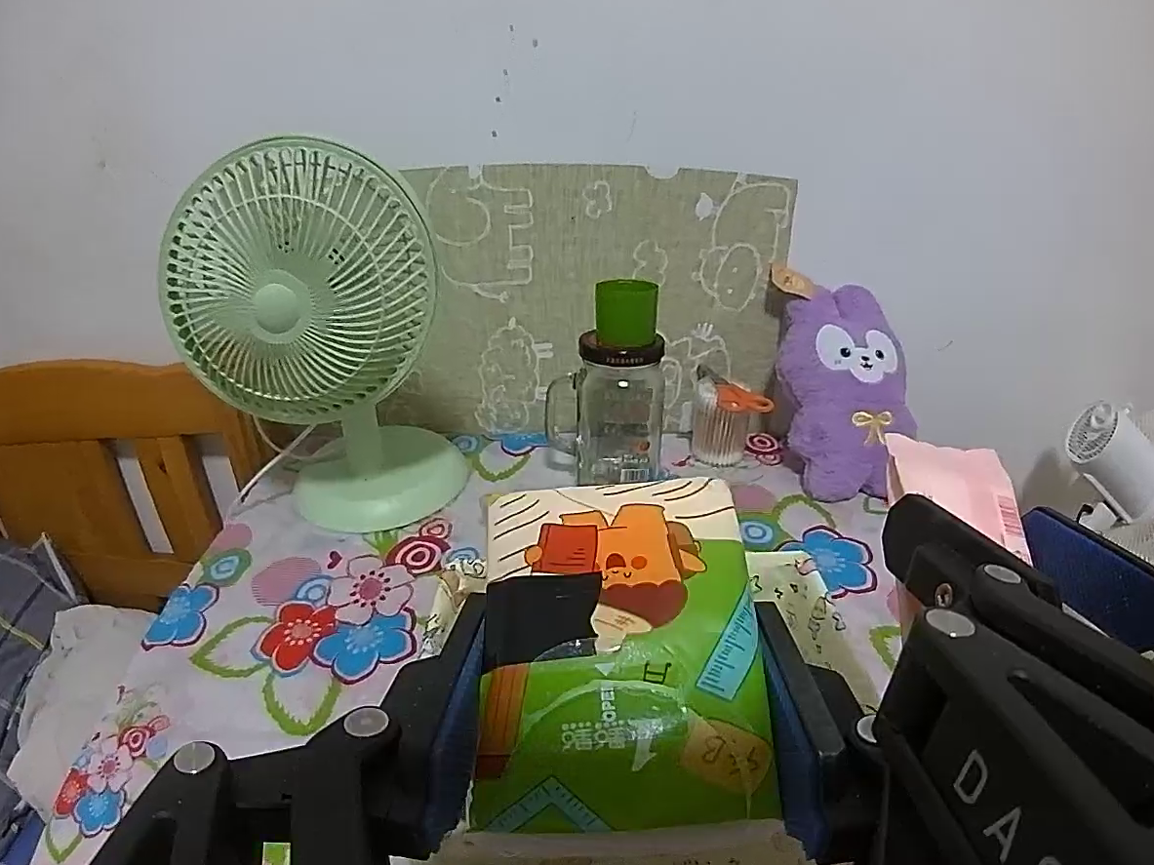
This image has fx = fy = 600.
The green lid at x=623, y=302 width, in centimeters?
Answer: About 4.8 cm, judging by the image.
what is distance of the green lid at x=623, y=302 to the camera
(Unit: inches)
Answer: Roughly 18.4 in from the viewpoint.
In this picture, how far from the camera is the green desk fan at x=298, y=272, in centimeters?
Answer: Somewhere near 33.4 cm.
